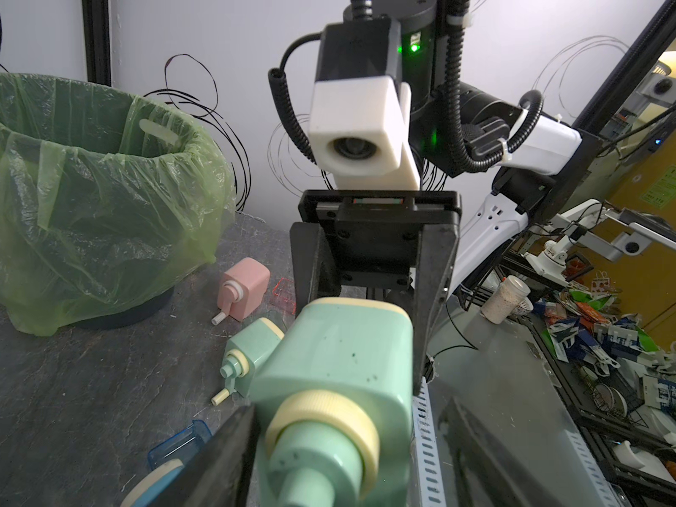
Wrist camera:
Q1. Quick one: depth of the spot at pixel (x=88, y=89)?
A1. 37.4cm

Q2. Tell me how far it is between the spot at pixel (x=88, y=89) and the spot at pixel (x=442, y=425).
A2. 68.8cm

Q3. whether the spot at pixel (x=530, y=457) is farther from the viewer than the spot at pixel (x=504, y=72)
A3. nope

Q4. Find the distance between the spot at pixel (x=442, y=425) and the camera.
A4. 47.4cm

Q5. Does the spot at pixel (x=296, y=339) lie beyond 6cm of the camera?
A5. yep

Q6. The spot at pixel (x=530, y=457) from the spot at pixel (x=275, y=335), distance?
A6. 50.4cm

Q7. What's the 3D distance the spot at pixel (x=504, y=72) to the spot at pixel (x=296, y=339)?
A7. 69.9cm

